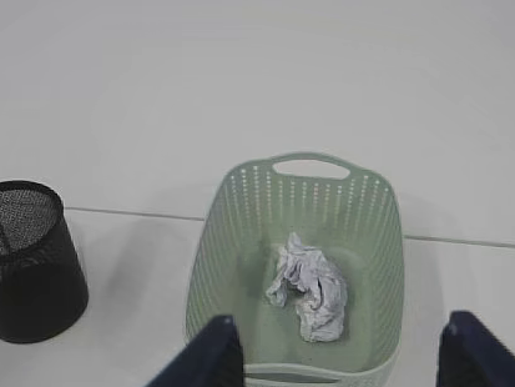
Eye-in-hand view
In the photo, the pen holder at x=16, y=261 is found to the left of the gripper.
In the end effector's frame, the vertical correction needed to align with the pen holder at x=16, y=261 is 145 millimeters down.
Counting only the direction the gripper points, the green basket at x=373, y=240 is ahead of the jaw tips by 394 millimeters.
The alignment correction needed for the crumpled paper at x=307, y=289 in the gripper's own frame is 20 millimeters left and 195 millimeters down.
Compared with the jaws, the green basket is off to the right.
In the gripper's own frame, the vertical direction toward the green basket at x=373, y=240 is down.
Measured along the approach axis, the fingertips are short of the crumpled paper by 321 millimeters.
